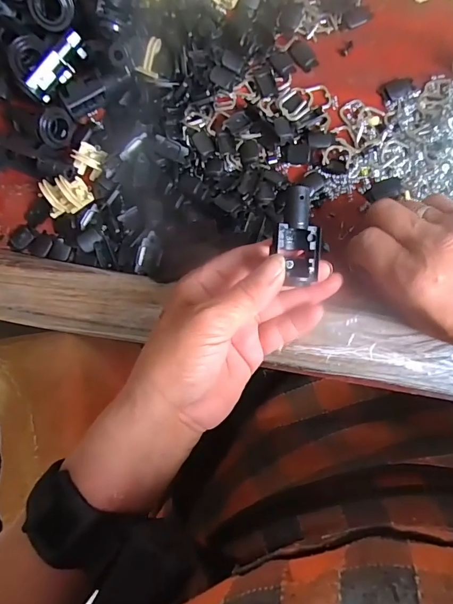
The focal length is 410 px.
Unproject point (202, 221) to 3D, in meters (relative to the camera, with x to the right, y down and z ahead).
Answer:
(-0.016, -0.055, 0.277)

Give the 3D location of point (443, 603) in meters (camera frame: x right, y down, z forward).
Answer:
(0.068, 0.095, 0.128)

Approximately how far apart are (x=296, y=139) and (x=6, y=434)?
0.304m

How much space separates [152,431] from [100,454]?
2.7cm

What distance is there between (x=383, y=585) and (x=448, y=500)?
124 mm

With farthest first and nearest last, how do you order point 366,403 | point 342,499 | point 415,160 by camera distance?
1. point 366,403
2. point 415,160
3. point 342,499

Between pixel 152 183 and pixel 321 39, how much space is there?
165mm

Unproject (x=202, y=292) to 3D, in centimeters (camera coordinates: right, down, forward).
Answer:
(-1.3, -0.5, 22.3)

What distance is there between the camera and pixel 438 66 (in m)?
0.287

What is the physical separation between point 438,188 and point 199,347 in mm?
198

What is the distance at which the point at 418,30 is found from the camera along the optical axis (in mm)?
294

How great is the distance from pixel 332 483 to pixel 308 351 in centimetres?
8.3

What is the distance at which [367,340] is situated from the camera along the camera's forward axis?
25.4cm

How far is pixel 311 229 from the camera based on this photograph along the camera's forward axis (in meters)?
0.221

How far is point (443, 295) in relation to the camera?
0.206 m

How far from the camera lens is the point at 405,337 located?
251 millimetres

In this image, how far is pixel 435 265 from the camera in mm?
204

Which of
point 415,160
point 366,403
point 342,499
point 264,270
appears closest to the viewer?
point 264,270

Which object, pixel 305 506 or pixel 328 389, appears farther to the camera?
pixel 328 389

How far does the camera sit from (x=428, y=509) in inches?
8.90

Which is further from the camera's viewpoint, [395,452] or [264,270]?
[395,452]

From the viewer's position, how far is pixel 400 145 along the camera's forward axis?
0.276 metres

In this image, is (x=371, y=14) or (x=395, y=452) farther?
(x=371, y=14)
